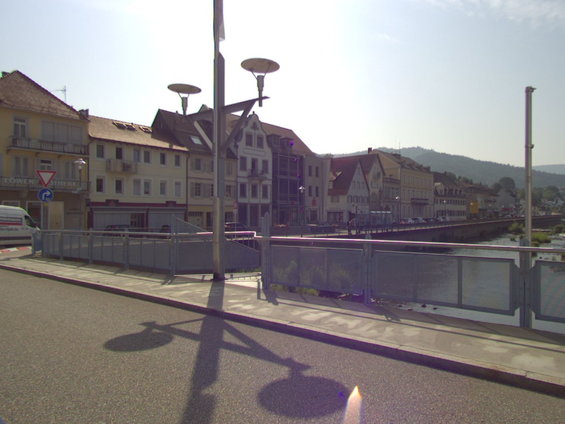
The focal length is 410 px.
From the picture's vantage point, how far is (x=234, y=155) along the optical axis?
52.7 metres

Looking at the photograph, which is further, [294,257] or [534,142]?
[294,257]

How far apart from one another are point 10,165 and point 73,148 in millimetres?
4874

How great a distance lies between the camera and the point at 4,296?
27.4ft

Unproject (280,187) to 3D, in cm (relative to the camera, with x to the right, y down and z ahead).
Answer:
(-28, -364, 6152)

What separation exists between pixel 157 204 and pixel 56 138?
1120 cm

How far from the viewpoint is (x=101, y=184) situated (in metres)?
43.6

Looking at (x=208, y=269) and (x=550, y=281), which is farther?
(x=208, y=269)

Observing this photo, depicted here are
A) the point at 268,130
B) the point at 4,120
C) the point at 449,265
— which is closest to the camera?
the point at 449,265

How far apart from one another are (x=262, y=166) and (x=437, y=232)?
33.7m

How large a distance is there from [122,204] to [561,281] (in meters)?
40.7

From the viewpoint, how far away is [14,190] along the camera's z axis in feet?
110

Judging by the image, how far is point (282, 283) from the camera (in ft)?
87.0

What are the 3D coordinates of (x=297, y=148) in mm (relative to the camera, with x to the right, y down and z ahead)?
(2574, -10347, 67740)

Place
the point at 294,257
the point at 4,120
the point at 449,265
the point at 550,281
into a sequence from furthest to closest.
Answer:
the point at 4,120 > the point at 294,257 > the point at 449,265 > the point at 550,281

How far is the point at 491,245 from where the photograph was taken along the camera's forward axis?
204 inches

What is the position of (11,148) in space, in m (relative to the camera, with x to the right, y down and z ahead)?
(-21.25, -4.87, 32.89)

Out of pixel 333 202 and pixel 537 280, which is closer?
pixel 537 280

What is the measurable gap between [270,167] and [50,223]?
29.5 m

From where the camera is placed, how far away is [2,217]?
24721 millimetres

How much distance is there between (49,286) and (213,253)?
3.94m

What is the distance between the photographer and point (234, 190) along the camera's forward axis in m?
52.3

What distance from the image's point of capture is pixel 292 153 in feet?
211
